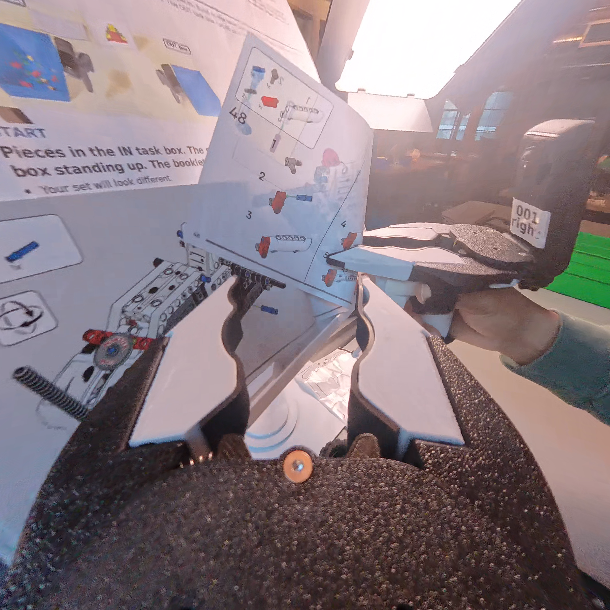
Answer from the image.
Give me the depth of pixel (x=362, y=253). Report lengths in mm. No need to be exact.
200 millimeters
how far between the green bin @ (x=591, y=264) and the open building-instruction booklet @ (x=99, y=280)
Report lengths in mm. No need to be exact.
805 millimeters
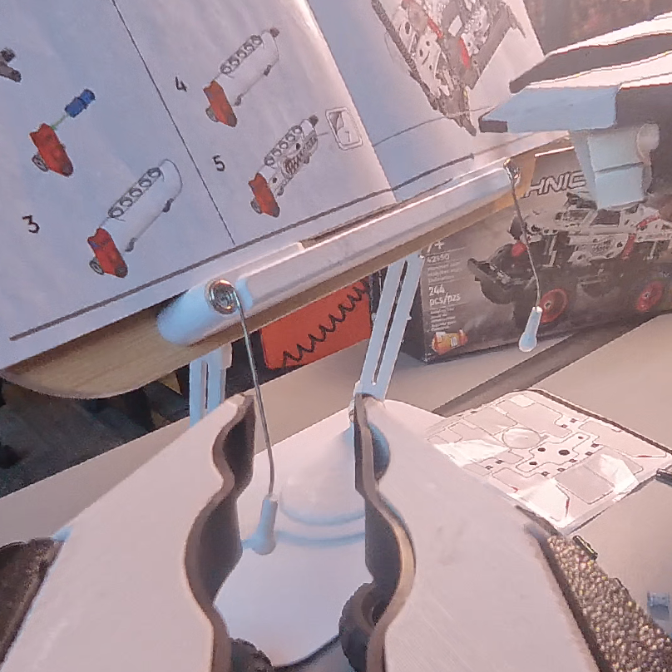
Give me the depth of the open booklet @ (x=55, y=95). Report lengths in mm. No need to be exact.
225 millimeters
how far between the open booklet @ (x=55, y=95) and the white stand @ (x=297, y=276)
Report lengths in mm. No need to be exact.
93 millimeters
